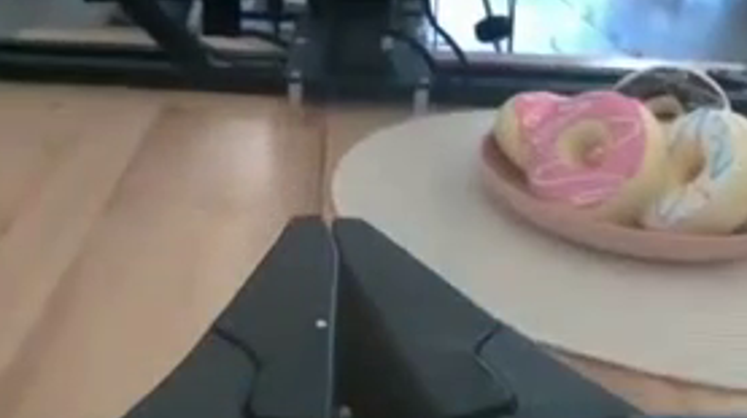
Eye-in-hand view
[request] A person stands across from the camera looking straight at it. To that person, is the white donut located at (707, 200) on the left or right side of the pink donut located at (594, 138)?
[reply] left
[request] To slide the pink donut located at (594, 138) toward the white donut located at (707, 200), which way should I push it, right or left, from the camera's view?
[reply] right
